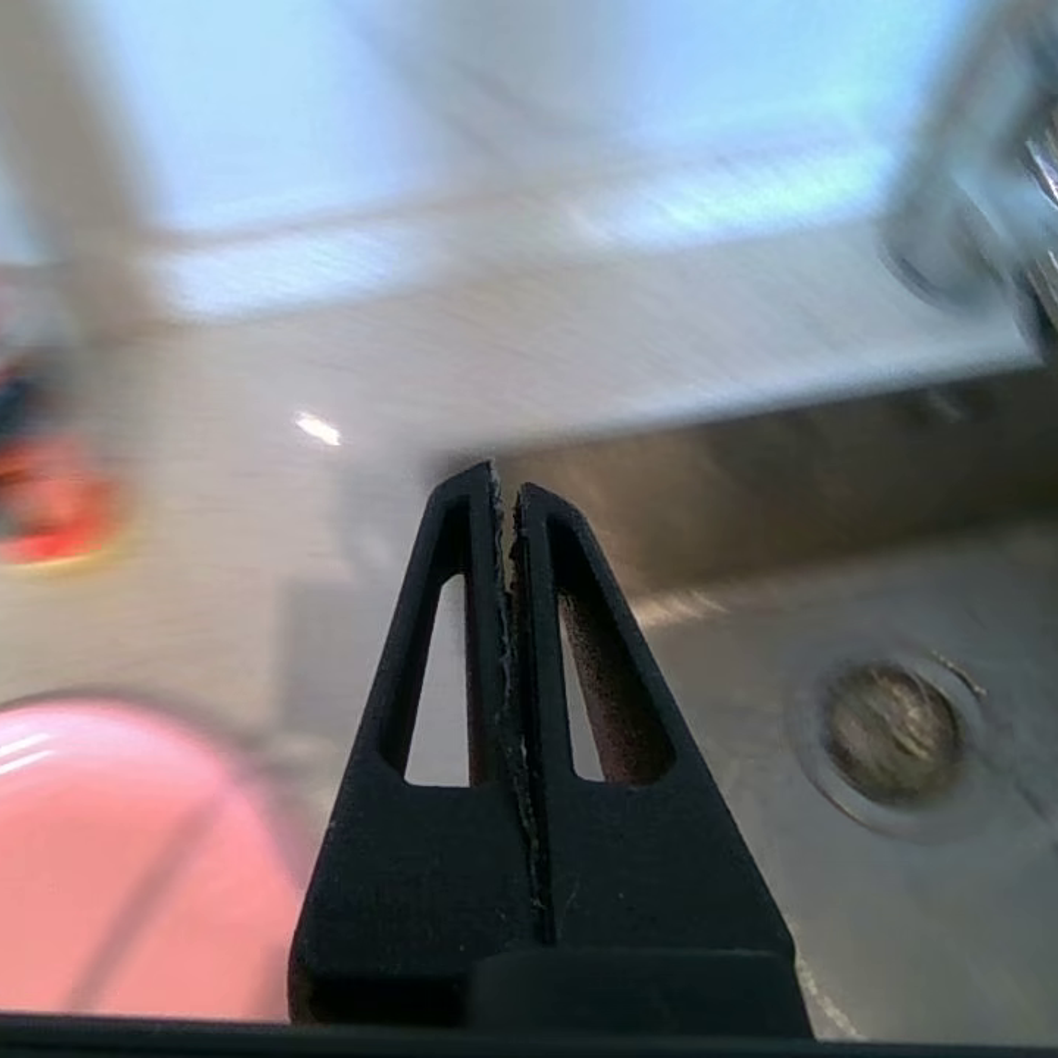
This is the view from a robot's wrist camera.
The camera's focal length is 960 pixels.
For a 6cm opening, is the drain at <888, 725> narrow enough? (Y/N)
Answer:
N
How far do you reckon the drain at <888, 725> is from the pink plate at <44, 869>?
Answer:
About 47.1cm
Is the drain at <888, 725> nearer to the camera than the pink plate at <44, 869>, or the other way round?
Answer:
The pink plate
